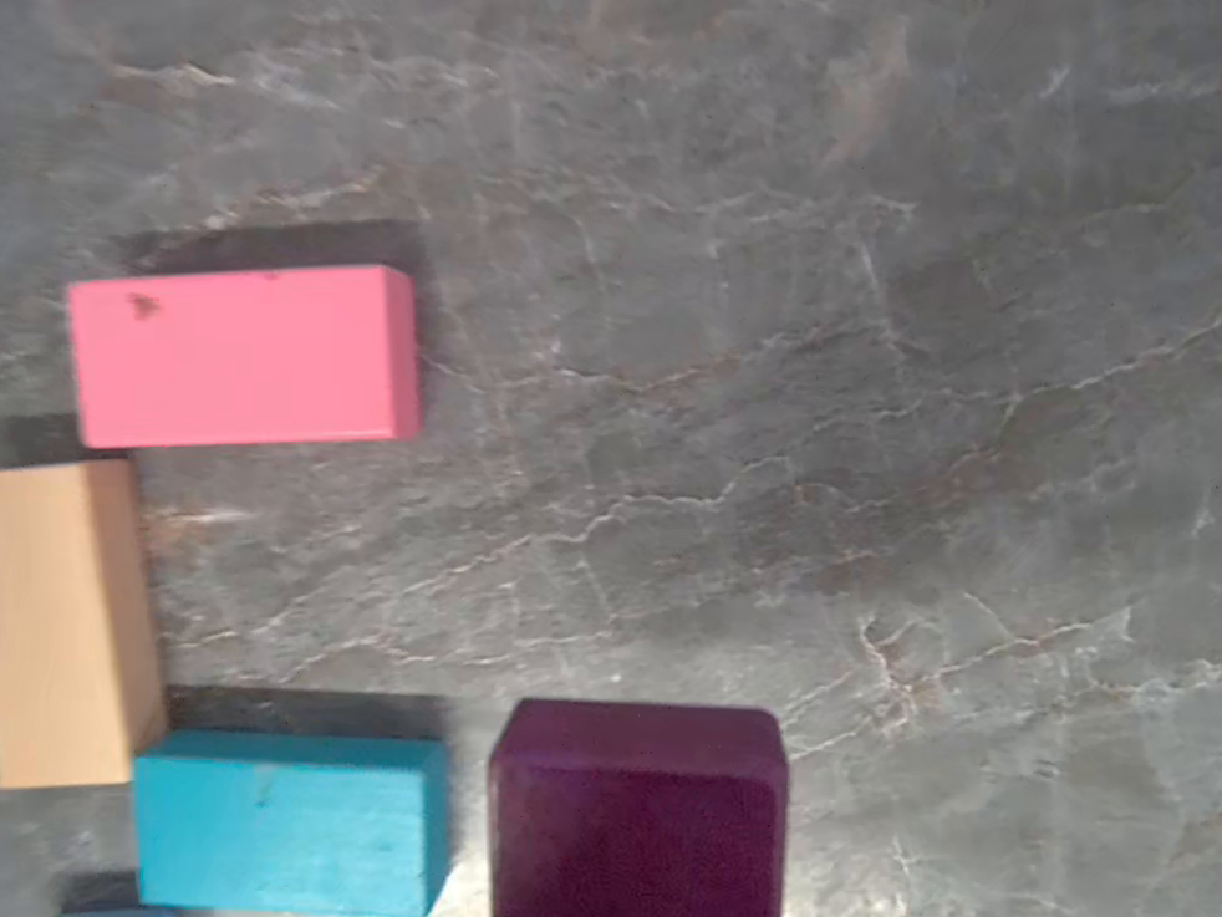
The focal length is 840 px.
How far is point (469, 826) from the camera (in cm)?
17.7
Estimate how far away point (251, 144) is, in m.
0.164
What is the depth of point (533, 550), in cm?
16.8
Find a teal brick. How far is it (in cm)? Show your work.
Pixel: (291, 821)
Edges: (134, 819), (446, 831)
Span in pixels = sqrt((446 - 134)^2 + (831 - 819)^2) = 312 px
True span ≈ 6.3 cm
Distance from the camera = focal length * true span / span in pixels = 840 * 6.3 / 312 = 17.0 cm
